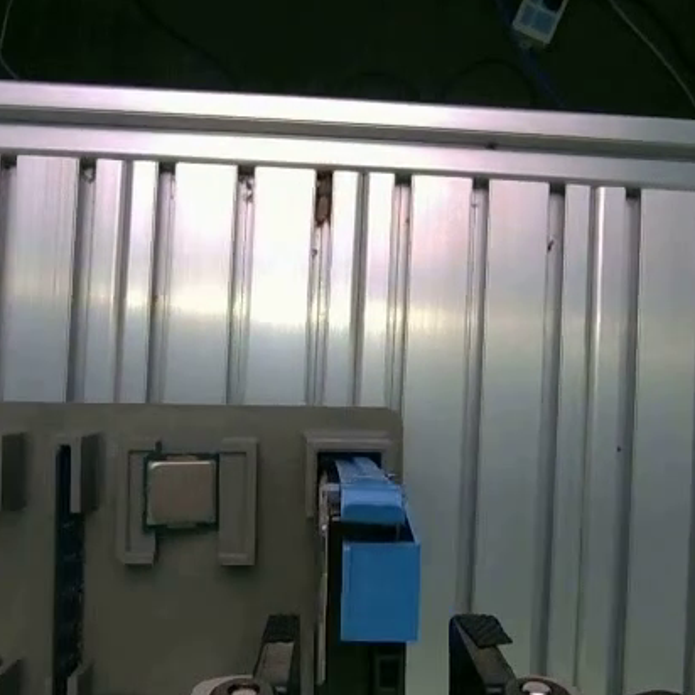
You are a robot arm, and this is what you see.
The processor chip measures 1.3 in across.
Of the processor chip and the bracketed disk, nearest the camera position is the bracketed disk.
